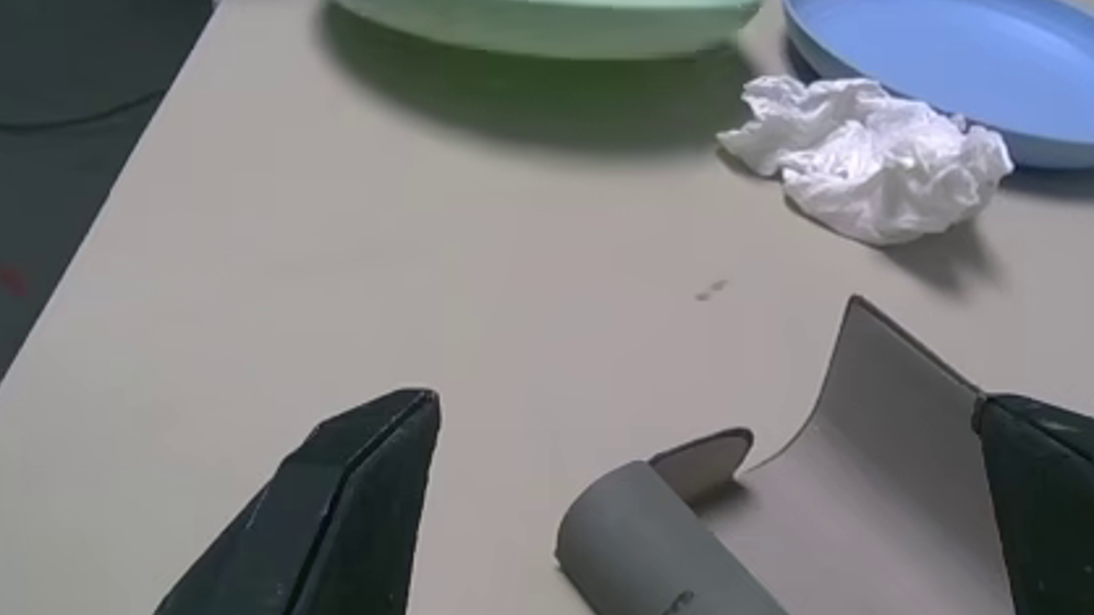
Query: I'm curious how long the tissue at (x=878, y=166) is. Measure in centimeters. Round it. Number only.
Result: 9
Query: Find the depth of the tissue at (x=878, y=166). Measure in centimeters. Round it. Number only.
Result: 36
